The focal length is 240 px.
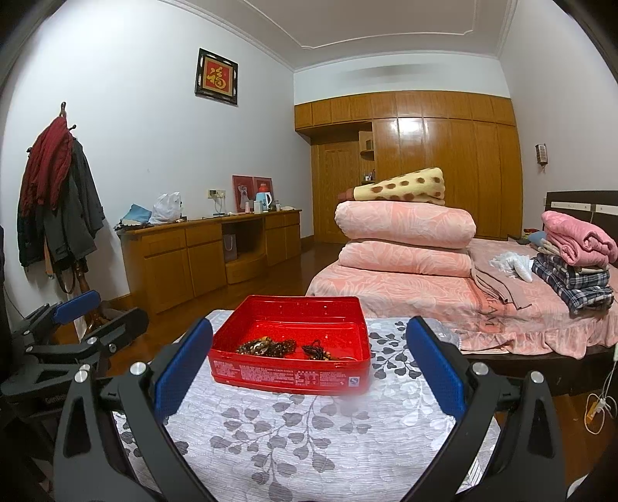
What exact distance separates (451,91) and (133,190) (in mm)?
4125

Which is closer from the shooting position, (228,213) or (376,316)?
(376,316)

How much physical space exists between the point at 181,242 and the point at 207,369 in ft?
4.87

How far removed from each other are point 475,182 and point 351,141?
2158mm

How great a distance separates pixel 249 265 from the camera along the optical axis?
7.334 feet

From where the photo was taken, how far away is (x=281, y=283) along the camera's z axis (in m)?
2.23

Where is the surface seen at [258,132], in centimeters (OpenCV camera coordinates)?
(-69.5, -164.1, 287.9)

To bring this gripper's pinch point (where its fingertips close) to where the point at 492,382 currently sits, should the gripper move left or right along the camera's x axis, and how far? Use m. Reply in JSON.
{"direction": "right", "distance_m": 0.061}

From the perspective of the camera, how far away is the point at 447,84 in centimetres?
242.0

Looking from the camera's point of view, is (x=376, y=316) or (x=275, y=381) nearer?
(x=275, y=381)

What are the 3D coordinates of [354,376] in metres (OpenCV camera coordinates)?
(0.062, 0.170, 0.293)

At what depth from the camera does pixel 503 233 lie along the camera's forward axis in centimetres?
254.3

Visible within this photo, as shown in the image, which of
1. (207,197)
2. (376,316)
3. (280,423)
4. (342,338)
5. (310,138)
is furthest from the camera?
(310,138)

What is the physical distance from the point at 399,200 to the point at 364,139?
9.354ft

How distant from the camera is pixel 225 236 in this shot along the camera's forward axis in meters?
2.03

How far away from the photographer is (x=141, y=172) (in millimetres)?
1562

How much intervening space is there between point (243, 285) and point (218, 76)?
2430mm

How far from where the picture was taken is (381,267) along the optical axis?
1.03m

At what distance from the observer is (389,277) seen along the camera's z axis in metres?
0.97

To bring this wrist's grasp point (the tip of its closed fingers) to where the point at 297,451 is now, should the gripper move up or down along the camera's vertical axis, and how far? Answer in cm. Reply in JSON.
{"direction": "down", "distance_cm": 19.6}

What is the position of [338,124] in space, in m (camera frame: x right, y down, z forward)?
(0.449, -2.044, 3.356)

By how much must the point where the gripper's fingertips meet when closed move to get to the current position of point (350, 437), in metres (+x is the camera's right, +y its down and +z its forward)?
(0.049, 0.190, 0.096)

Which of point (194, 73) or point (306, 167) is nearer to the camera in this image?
point (194, 73)

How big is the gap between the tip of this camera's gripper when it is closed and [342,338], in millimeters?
367

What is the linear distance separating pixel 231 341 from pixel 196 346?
1.191ft

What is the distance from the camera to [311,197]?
14.147 ft

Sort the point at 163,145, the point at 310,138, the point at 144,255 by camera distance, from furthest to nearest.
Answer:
the point at 310,138, the point at 163,145, the point at 144,255
